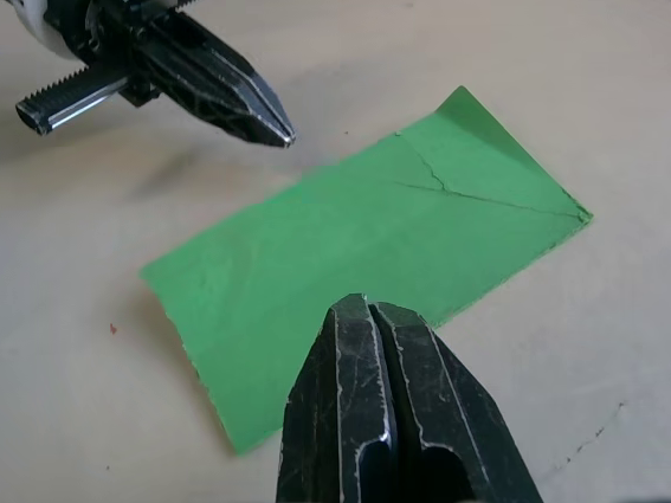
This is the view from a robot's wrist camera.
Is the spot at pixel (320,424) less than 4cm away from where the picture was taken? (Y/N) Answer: N
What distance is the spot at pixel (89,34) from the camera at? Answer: Estimated at 19.5cm.
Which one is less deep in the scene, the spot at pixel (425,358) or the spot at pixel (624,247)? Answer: The spot at pixel (425,358) is in front.
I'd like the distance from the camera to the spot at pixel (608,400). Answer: Around 12.4cm.
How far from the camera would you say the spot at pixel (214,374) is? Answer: 15.0cm from the camera.
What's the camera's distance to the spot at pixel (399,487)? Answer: I'd say 6.2cm.
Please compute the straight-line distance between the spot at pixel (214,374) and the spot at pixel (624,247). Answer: 14.2cm or so.
